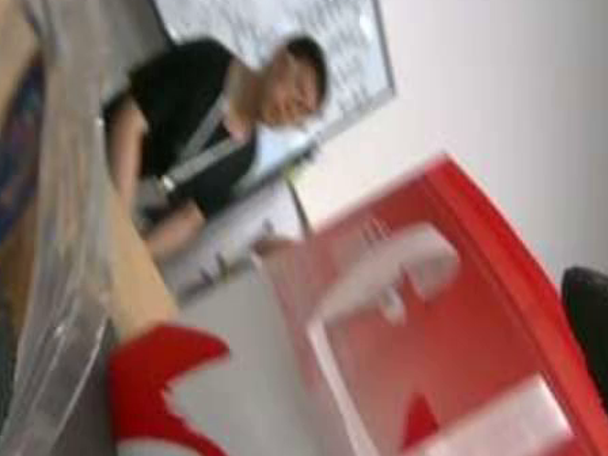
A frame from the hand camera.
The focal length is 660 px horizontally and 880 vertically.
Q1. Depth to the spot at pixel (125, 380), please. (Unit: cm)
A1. roughly 47.1 cm

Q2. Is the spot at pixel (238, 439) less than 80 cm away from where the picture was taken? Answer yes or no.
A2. yes

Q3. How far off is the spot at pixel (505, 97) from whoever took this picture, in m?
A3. roughly 3.626 m

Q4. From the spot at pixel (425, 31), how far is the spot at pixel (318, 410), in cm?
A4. roughly 303.9 cm

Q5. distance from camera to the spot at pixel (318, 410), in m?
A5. roughly 0.402 m

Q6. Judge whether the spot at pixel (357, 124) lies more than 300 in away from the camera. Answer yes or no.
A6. no

